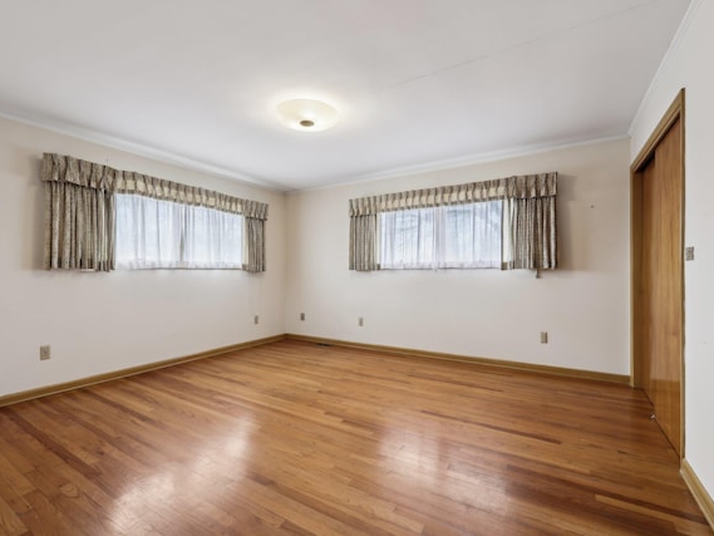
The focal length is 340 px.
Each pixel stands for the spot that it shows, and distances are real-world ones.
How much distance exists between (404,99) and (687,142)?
1.77 m

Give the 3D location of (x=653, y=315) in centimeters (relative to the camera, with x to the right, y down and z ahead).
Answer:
(241, 39, 276)

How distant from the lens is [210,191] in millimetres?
4398

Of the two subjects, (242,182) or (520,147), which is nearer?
(520,147)

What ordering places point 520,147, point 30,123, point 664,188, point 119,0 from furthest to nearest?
point 520,147 > point 30,123 > point 664,188 > point 119,0

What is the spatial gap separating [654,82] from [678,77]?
0.53 meters

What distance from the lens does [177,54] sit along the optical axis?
6.98ft

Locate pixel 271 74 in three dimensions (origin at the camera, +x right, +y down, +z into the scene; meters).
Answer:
(-0.59, -1.34, 2.35)

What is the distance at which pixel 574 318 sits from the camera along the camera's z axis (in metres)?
3.52

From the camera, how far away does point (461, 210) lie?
412 centimetres

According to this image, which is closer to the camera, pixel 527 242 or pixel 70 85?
pixel 70 85

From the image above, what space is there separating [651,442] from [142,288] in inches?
182

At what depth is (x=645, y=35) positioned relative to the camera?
6.42ft

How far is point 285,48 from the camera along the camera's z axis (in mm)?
2074

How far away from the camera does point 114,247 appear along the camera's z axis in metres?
3.45

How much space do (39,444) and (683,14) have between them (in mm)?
4449

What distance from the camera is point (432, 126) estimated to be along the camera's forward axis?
125 inches

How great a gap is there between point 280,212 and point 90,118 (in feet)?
9.35

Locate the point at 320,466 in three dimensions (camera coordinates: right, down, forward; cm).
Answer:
(-20, 110, 188)

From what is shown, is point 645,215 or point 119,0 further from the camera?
point 645,215

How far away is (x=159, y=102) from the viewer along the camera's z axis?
2.72 meters

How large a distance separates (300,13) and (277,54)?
0.39m

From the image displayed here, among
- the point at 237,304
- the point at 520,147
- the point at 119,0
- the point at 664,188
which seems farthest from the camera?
the point at 237,304
